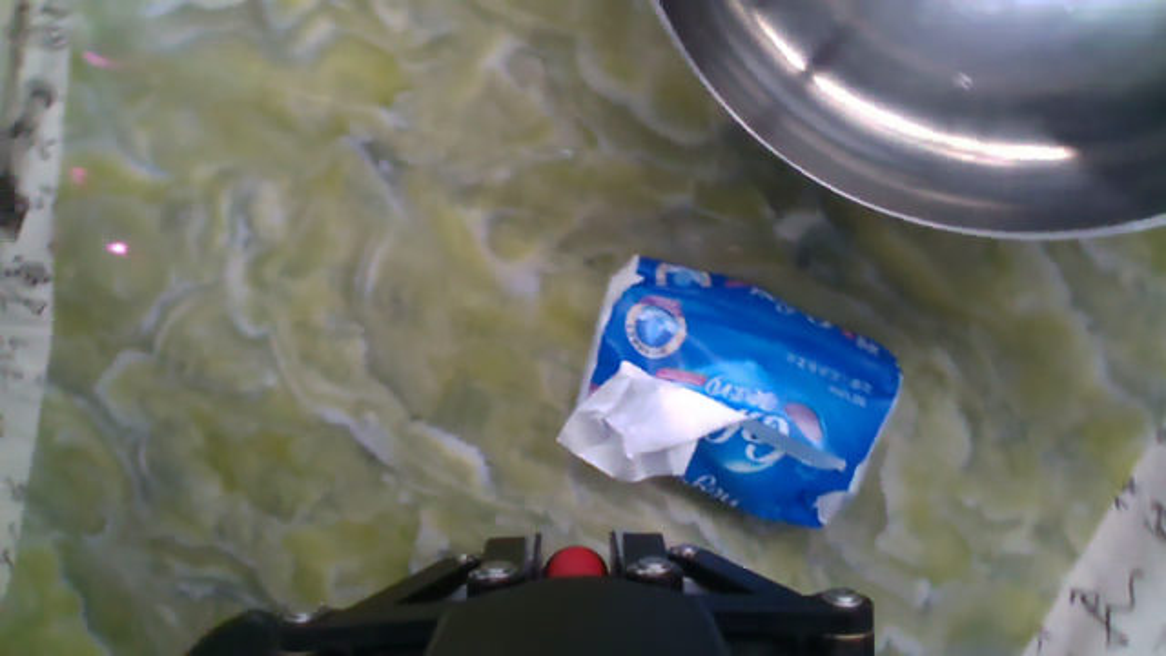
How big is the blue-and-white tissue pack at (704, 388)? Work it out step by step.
Real span ≈ 14.2 cm
Endpoints: (593, 351), (873, 444)
Apparent span = √((873 - 593)² + (444 - 351)²) = 295 px
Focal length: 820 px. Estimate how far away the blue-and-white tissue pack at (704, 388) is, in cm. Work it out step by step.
Depth = focal length · real span / apparent span = 820 · 14.2 / 295 = 39.5 cm
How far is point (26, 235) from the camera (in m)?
0.502
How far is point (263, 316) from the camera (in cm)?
49.2
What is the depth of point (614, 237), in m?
0.438
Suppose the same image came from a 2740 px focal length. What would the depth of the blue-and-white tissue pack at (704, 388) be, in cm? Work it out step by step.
Depth = focal length · real span / apparent span = 2740 · 14.2 / 295 = 131.9 cm
